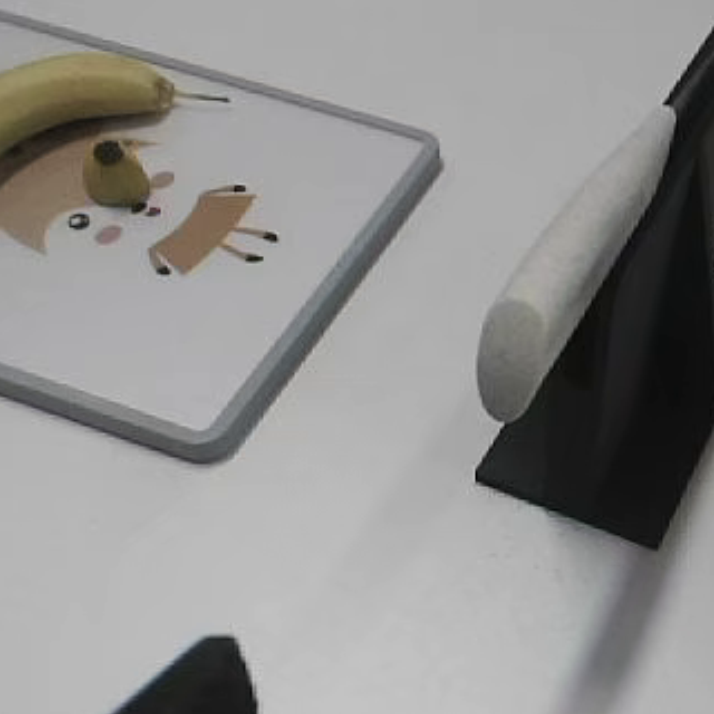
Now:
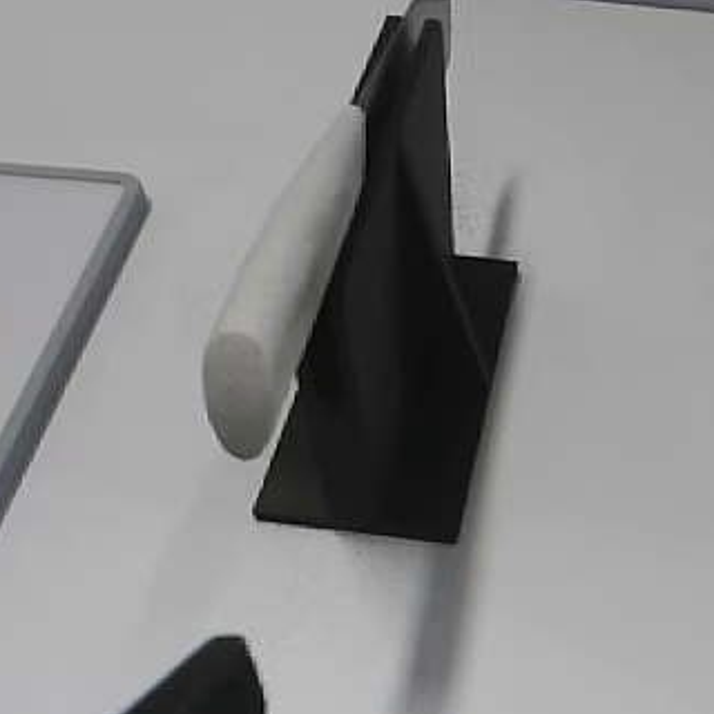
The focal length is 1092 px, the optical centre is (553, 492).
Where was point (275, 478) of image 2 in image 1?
[502, 447]
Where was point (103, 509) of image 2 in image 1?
[342, 438]
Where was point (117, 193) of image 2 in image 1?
[417, 149]
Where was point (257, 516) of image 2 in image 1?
[477, 478]
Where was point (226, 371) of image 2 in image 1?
[504, 335]
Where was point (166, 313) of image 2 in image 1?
[435, 270]
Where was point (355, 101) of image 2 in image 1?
[669, 103]
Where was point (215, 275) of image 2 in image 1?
[487, 244]
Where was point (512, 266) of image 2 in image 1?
out of view
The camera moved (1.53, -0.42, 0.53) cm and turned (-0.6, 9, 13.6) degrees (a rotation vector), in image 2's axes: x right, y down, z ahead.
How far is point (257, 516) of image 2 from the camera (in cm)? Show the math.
In image 1: (477, 478)
Lens distortion: small
Corrected for the turn = (477, 478) rotated by (0.6, -9, -13.6) degrees = (300, 506)
Disparity in x = 300 - 257 = 43 px
Pixels from centre = 300 - 553 = -253 px
Depth = (focal length · move right - pixels from centre · move ahead) / disparity = (1092 · 1.53 - (-253) · 0.53) / 43 = (1670.76 - (-134.09)) / 43 = 1804.85 / 43 = 42.0 cm
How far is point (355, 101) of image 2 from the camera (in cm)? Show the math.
In image 1: (669, 103)
Lens distortion: small
Corrected for the turn = (669, 103) rotated by (0.6, -9, -13.6) degrees = (402, 93)
Disparity in x = 402 - 355 = 47 px
Pixels from centre = 402 - 553 = -151 px
Depth = (focal length · move right - pixels from centre · move ahead) / disparity = (1092 · 1.53 - (-151) · 0.53) / 47 = (1670.76 - (-80.03)) / 47 = 1750.79 / 47 = 37.3 cm
